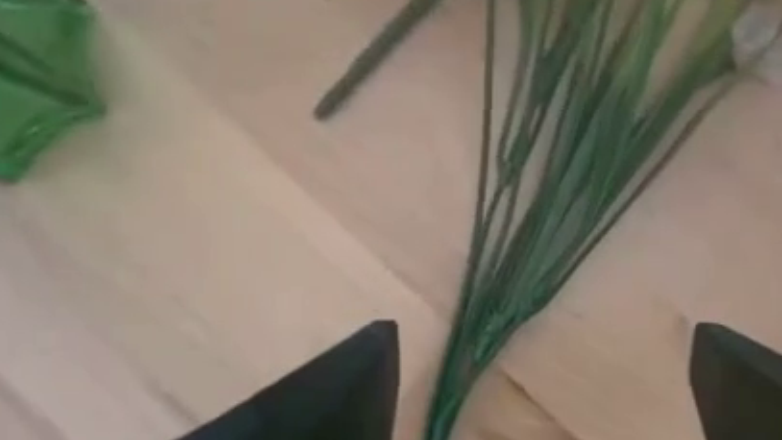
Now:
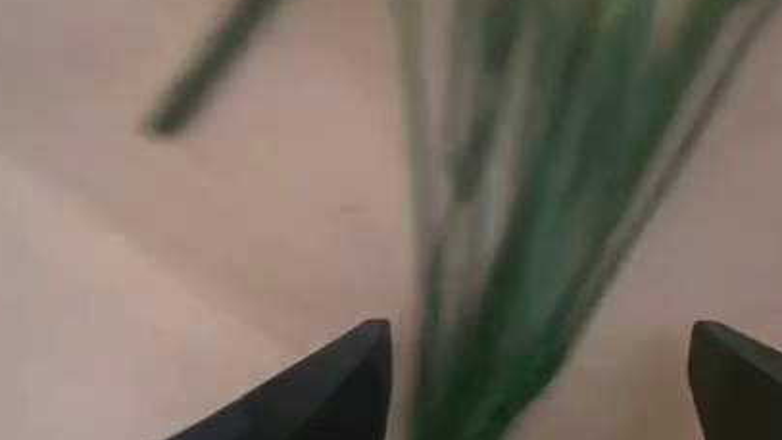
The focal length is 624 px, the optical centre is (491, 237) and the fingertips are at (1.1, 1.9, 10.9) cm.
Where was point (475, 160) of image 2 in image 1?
[517, 163]
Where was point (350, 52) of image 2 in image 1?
[449, 84]
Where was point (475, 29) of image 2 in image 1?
[527, 80]
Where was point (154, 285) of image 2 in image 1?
[312, 217]
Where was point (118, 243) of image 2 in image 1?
[291, 186]
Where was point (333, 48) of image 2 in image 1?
[438, 79]
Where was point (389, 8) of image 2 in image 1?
[477, 57]
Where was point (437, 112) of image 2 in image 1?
[497, 131]
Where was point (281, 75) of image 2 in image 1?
[402, 92]
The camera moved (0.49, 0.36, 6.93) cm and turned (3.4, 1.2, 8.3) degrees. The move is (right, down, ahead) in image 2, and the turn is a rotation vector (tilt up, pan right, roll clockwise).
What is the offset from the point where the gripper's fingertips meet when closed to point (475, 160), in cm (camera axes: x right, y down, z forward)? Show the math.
Match in image 1: (517, 163)
Lens distortion: small
Without the rotation = (517, 163) rotated by (-3.4, -1.2, -8.3) degrees = (496, 198)
Disparity in y = 198 - 160 = 38 px
Pixels from centre = 198 - 237 = -39 px
Depth = (focal length × move down - pixels from centre × move ahead) / disparity = (624 × 0.36 - (-39) × 6.93) / 38 = (224.64 - (-270.27)) / 38 = 494.91 / 38 = 13.0 cm
Right of the camera = (x - centre x) × depth / focal length = (475 - 491) × 13.0 / 624 = -0.3 cm
Down from the camera = (y - centre y) × depth / focal length = (160 - 237) × 13.0 / 624 = -1.6 cm
Offset = (right, down, depth) - fingertips = (-0.3, -1.6, 13.0) - (1.1, 1.9, 10.9) = (-1.4, -3.5, 2.1) cm
If I closed now, would that point be between the fingertips? no
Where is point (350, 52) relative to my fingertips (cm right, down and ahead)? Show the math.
Match in image 1: (449, 84)
Lens distortion: small
Without the rotation = (449, 84) rotated by (-3.4, -1.2, -8.3) degrees = (418, 131)
Disparity in y = 131 - 52 = 79 px
Pixels from centre = 131 - 237 = -106 px
Depth = (focal length × move down - pixels from centre × move ahead) / disparity = (624 × 0.36 - (-106) × 6.93) / 79 = (224.64 - (-734.58)) / 79 = 959.22 / 79 = 12.1 cm
Right of the camera = (x - centre x) × depth / focal length = (350 - 491) × 12.1 / 624 = -2.7 cm
Down from the camera = (y - centre y) × depth / focal length = (52 - 237) × 12.1 / 624 = -3.6 cm
Offset = (right, down, depth) - fingertips = (-2.7, -3.6, 12.1) - (1.1, 1.9, 10.9) = (-3.8, -5.5, 1.2) cm
If I closed now, would that point be between the fingertips? no
